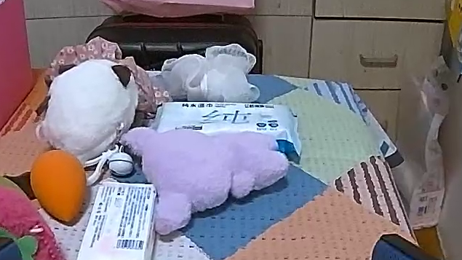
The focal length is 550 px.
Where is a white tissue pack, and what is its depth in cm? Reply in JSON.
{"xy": [120, 237], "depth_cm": 32.6}
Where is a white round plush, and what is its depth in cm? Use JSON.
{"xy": [87, 110], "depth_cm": 41.0}
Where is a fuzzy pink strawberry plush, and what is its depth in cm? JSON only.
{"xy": [14, 223], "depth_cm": 29.7}
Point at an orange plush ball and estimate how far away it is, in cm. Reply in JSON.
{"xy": [60, 183], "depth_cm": 36.7}
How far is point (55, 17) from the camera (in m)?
1.270
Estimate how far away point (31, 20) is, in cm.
127.6
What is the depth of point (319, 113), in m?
0.518
